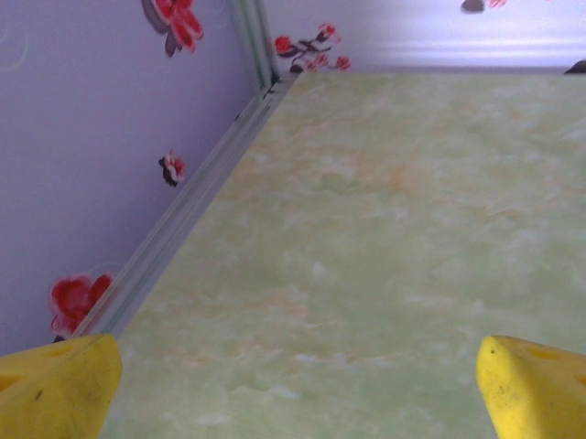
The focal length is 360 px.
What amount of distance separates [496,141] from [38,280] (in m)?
0.43

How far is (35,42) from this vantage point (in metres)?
0.27

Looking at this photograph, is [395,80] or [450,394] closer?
[450,394]

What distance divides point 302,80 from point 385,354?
0.39 metres

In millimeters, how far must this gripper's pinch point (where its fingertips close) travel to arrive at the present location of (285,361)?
161

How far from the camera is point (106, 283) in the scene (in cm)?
36.3

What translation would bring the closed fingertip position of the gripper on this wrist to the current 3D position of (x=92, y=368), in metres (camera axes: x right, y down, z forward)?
(-0.048, 0.005, -0.012)

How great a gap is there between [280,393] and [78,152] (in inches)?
10.39

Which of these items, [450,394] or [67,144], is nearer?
[450,394]

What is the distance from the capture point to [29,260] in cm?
29.3

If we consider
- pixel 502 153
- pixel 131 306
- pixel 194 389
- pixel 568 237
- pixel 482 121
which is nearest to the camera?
pixel 194 389

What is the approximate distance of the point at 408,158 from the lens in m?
0.35

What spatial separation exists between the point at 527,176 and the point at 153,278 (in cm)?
33.8

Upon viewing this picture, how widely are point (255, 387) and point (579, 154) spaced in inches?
13.16

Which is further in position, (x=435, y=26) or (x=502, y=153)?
(x=435, y=26)

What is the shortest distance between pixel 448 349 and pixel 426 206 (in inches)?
4.92

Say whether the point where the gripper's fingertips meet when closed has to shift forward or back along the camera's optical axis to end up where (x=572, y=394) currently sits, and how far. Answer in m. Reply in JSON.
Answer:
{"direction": "back", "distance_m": 0.032}

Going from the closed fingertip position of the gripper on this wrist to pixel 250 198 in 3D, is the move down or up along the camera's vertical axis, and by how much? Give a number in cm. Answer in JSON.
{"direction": "up", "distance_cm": 5.1}

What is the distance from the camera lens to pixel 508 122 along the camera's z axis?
14.13 inches

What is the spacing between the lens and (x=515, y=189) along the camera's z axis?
0.30 m

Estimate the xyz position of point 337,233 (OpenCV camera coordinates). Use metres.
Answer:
(0.038, 0.012, 0.306)

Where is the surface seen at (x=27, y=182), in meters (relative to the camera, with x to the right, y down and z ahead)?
(-0.210, -0.029, 0.282)

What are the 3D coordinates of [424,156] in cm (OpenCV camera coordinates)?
(12.8, -6.1, 34.9)

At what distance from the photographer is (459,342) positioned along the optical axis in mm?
229

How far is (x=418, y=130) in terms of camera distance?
14.83 inches

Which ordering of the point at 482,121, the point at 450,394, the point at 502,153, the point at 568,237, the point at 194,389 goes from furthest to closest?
1. the point at 482,121
2. the point at 502,153
3. the point at 568,237
4. the point at 194,389
5. the point at 450,394

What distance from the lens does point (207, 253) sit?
1.045ft
